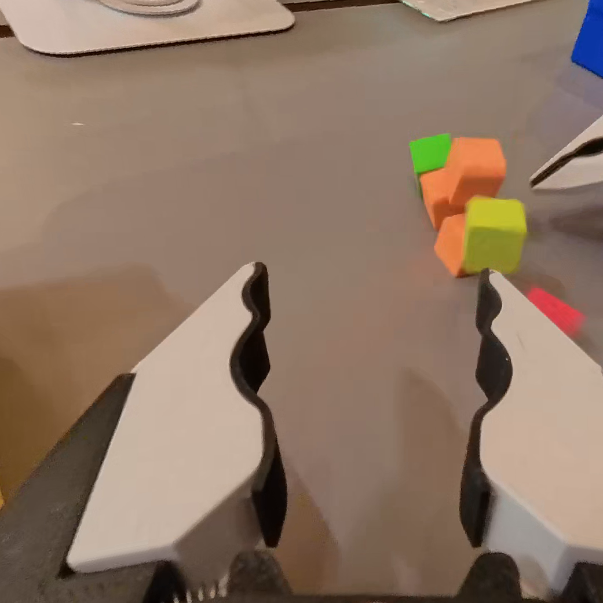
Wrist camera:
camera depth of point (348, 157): 33 centimeters
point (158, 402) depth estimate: 9 centimeters
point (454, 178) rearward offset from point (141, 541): 19 centimeters
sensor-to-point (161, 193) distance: 30 centimeters
